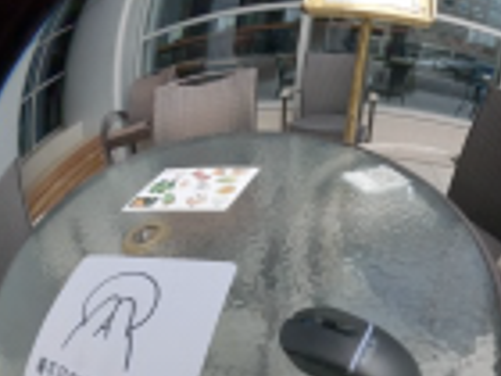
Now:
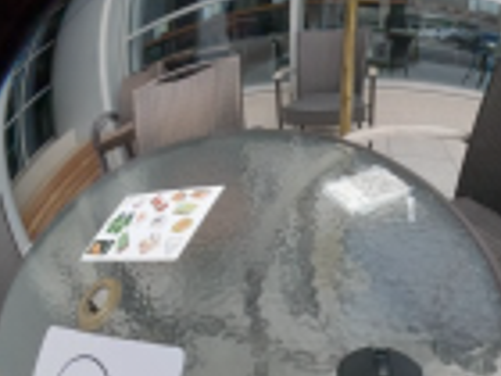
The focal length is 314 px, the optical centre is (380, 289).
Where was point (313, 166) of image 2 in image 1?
[329, 162]
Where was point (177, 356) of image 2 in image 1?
[229, 269]
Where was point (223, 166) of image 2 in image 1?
[256, 155]
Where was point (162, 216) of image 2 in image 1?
[206, 183]
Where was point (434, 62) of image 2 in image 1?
[429, 92]
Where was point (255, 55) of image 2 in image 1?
[263, 71]
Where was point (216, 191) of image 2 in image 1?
[253, 170]
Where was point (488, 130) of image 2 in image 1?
[475, 151]
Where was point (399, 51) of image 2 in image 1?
[396, 80]
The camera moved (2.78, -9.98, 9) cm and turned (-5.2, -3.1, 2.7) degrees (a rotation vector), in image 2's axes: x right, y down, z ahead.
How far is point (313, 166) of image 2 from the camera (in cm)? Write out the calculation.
In image 1: (329, 162)
Lens distortion: too large to triangulate
Estimated depth ≈ 43.4 cm
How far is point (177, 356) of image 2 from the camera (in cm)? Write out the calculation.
In image 1: (229, 269)
Lens distortion: too large to triangulate
Estimated depth ≈ 22.1 cm
